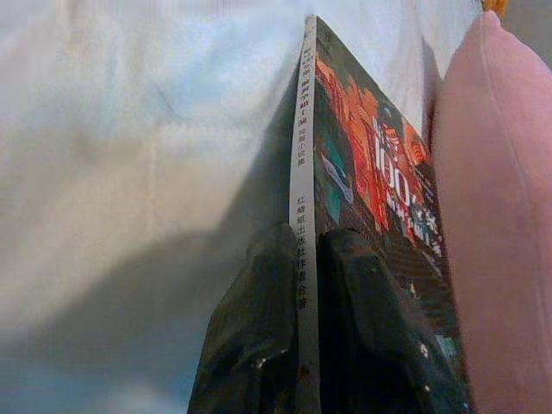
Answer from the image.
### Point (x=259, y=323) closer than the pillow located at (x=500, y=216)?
Yes.

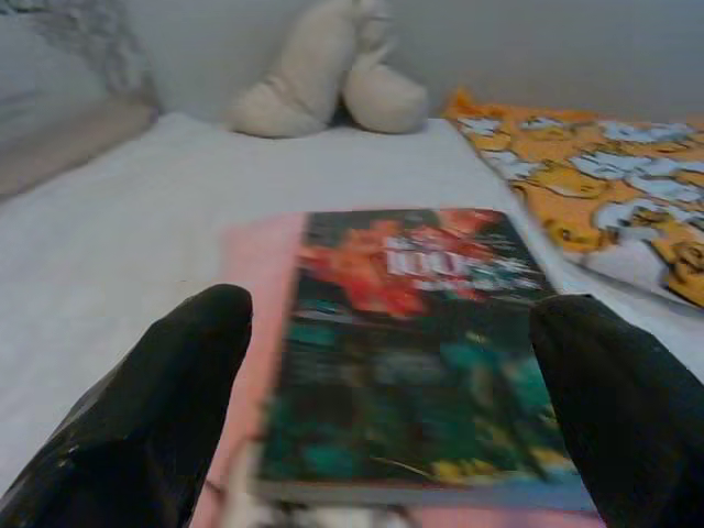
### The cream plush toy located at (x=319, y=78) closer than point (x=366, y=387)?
No.

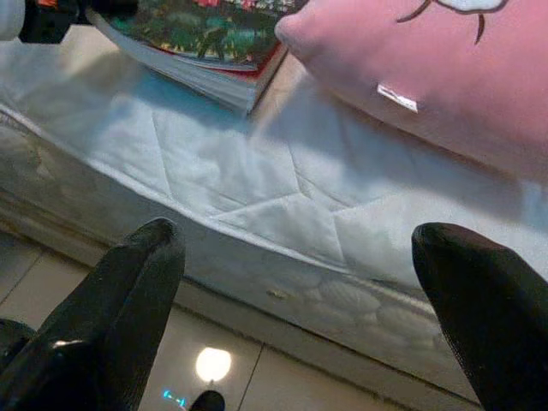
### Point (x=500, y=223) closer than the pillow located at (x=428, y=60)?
No.

